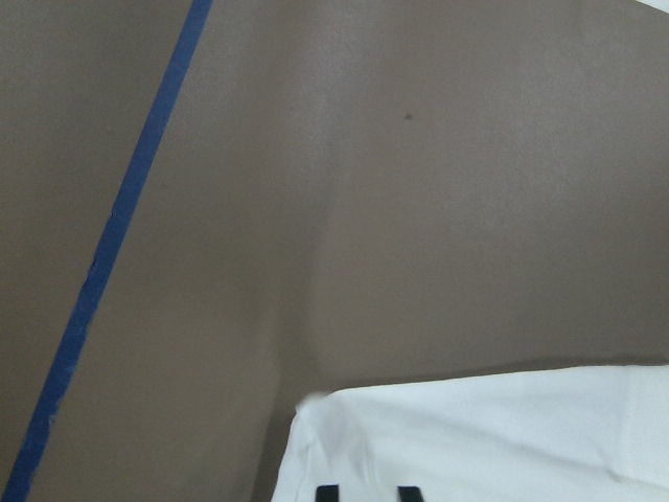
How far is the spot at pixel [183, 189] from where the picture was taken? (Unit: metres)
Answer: 0.237 m
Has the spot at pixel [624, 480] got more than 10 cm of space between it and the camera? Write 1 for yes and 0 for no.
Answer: 1
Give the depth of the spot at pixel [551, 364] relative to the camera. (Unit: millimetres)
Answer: 248 mm
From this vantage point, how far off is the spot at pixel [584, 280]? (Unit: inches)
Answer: 10.1 in
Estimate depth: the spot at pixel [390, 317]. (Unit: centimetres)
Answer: 24.1 cm
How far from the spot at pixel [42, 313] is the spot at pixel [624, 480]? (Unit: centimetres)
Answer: 29.3 cm
